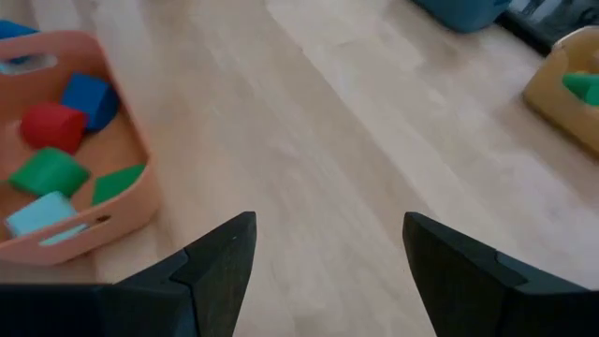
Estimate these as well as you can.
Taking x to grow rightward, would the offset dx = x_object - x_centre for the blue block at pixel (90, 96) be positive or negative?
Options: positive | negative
negative
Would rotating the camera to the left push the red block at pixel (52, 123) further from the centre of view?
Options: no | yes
no
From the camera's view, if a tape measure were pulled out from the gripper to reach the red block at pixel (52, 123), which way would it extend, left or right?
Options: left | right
left
